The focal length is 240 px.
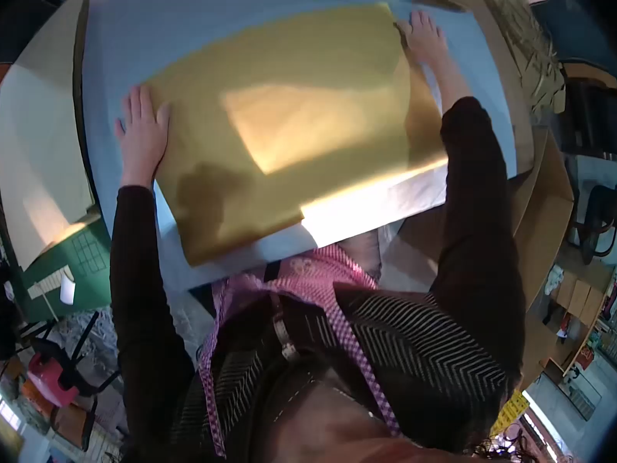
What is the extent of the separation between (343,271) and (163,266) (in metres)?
0.337

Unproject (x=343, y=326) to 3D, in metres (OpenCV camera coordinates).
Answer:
(0.033, 0.089, 0.210)

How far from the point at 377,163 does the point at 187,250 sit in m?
0.333

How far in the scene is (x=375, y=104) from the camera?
32.9 cm

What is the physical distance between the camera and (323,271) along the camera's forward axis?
1.435ft

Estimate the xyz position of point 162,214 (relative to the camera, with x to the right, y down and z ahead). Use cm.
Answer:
(-24.2, -3.0, 34.2)

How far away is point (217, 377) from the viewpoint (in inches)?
7.55

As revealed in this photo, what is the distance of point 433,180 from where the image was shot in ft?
1.313

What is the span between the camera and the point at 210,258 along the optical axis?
1.194ft

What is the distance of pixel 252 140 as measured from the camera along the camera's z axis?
1.074 ft

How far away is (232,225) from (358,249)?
256 millimetres

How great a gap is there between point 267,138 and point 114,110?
1.041ft

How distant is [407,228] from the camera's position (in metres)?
0.947

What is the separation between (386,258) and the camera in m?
1.032

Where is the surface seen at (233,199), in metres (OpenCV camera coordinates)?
(-0.112, -0.048, 0.338)

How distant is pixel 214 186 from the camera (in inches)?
13.09
